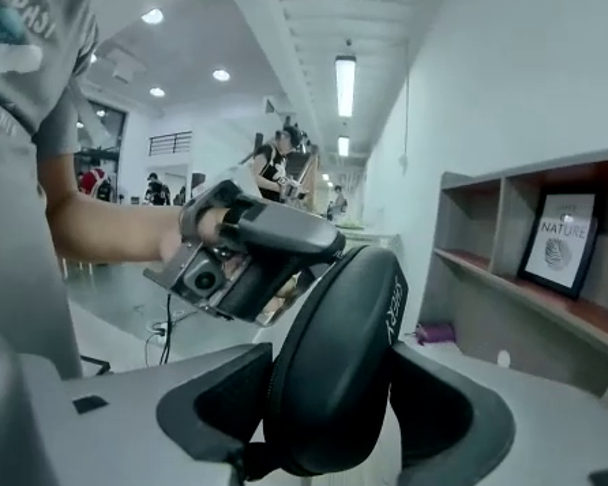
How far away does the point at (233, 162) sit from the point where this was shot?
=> 378.2 cm or so.
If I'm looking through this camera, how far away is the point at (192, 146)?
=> I'd estimate 279.9 cm.
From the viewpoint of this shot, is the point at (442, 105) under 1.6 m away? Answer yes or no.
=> yes
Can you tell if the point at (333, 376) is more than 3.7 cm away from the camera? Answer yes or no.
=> yes
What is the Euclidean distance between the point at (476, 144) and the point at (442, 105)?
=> 44.6 cm
